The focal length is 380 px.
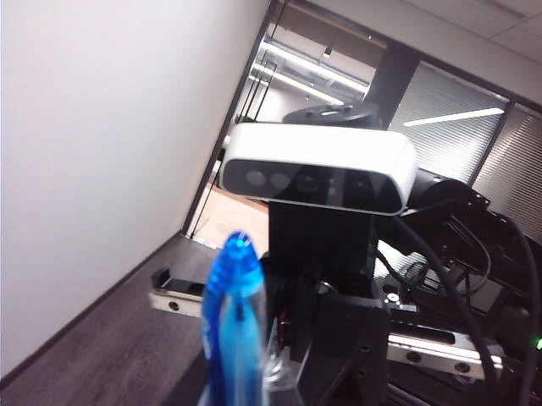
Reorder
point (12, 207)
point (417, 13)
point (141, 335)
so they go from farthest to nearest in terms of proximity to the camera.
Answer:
1. point (417, 13)
2. point (141, 335)
3. point (12, 207)

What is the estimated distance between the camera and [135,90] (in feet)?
3.707

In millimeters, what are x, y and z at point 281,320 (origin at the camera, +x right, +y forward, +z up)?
(2, 180, -55)

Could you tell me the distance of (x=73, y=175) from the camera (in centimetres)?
98.7

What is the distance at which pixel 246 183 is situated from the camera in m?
0.156

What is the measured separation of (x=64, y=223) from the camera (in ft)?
3.413

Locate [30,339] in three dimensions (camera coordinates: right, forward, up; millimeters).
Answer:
(-715, 1114, -393)

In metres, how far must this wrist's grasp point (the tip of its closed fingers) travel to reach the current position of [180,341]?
1.632

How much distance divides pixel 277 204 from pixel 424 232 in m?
0.152

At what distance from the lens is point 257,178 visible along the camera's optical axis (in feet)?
0.500

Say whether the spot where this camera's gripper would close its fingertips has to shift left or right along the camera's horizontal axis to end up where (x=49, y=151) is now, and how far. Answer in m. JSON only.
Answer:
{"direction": "left", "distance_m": 0.499}

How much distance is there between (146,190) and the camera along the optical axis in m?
1.520

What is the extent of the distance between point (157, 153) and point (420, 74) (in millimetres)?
2013

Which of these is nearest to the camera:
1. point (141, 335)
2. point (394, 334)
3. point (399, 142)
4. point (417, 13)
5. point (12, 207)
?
point (399, 142)

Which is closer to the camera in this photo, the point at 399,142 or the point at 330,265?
the point at 399,142

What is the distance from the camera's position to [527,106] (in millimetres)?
2675

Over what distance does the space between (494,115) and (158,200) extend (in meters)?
2.340

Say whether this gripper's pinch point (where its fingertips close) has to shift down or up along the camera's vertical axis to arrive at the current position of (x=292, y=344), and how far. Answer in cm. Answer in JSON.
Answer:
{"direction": "down", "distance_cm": 2.8}

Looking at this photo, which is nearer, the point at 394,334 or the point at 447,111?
the point at 394,334

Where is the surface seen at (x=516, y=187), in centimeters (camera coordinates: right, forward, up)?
(168.8, 274.2, 11.8)

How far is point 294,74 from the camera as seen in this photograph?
9.038 feet

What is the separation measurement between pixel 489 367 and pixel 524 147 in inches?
120.44

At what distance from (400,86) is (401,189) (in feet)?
9.210

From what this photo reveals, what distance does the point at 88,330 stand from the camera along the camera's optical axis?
1.433 metres

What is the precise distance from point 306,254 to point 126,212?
1344mm

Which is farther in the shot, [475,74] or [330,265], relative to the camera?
[475,74]

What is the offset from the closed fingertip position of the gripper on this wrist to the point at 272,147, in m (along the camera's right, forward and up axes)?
(0.007, 0.053, 0.060)
